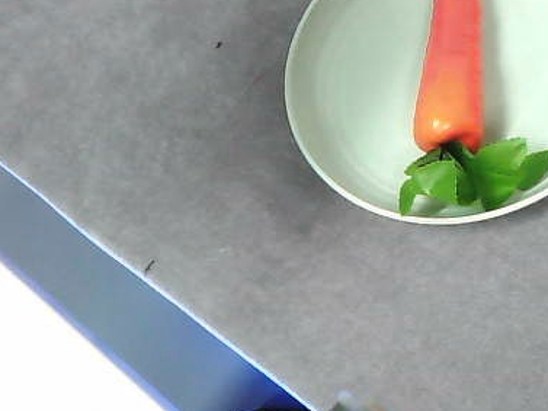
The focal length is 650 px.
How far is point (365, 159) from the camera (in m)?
0.392
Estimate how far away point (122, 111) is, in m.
0.450
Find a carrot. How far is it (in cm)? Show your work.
Location: (451, 96)
Edges: (426, 50), (481, 50)
Size in pixels = 481 - 426 = 55 px
Real size: about 3.1 cm
Depth = focal length * real size / size in pixels = 650 * 3.1 / 55 = 36.6 cm
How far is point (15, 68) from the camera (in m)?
0.485
